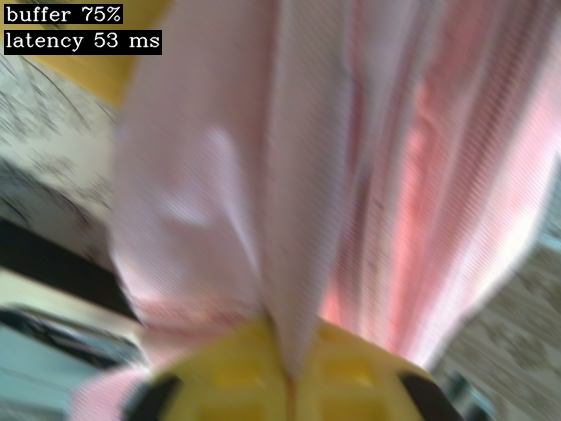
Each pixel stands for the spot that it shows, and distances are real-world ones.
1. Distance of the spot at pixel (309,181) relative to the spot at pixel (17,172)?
approx. 5.7 inches
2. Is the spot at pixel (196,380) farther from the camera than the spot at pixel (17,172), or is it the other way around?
the spot at pixel (17,172)
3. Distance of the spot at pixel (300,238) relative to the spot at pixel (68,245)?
approx. 6.1 inches
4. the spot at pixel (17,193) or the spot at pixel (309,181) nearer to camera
the spot at pixel (309,181)
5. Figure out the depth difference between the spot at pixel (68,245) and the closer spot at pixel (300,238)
approx. 4.2 inches
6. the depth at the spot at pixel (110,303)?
approx. 6.4 inches
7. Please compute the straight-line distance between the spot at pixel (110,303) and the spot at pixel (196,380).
approx. 4.8 inches
